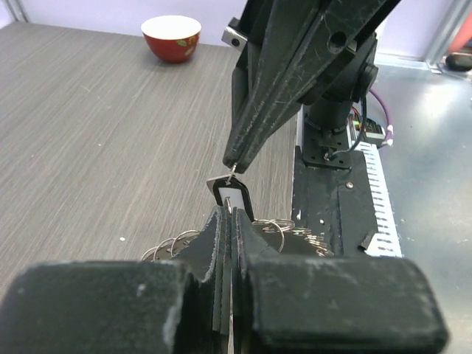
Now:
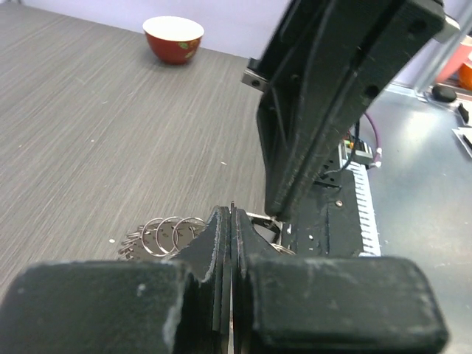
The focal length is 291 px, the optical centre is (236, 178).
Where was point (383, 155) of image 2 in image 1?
[395, 132]
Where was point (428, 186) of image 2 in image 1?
[446, 160]
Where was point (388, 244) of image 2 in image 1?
[404, 223]
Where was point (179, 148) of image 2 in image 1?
[184, 144]
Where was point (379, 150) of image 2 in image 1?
[390, 127]
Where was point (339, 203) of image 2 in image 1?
[350, 185]
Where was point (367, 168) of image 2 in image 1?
[378, 147]
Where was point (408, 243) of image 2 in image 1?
[426, 220]
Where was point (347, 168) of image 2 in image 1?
[357, 149]
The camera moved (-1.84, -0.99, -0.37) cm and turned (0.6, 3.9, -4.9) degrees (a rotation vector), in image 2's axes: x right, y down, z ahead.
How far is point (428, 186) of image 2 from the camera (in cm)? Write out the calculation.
Same point in image 1: (446, 160)
Lens distortion: small
Without the rotation = (446, 160) rotated by (-0.6, -3.9, 4.9) degrees = (418, 180)
Shift in x = 418 - 428 = -10 px
Pixels from centre = 418 - 236 = 182 px
Depth = (focal length * move right - pixels from centre * move ahead) / shift = (291 * (-1.84) - 182 * (-0.37)) / (-10) = (-535.44 - (-67.34)) / (-10) = -468.1 / (-10) = 46.8 cm
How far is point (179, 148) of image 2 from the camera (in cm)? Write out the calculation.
Same point in image 1: (184, 144)
Lens distortion: small
Without the rotation = (184, 144) rotated by (-0.6, -3.9, 4.9) degrees = (166, 141)
Shift in x = 166 - 179 = -13 px
Pixels from centre = 166 - 236 = -70 px
Depth = (focal length * move right - pixels from centre * move ahead) / shift = (291 * (-1.84) - (-70) * (-0.37)) / (-13) = (-535.44 - 25.9) / (-13) = -561.34 / (-13) = 43.2 cm
